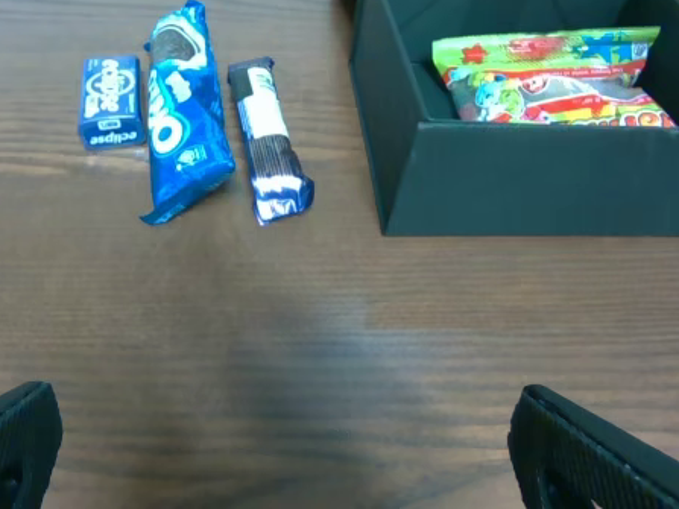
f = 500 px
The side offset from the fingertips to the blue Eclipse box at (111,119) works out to 105 mm to the left.
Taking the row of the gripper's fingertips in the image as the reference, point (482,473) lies below it.
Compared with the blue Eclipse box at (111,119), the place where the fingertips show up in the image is lower.
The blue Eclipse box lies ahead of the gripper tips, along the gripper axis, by 233 mm.
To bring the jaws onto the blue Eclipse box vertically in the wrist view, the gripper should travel 3 mm up.
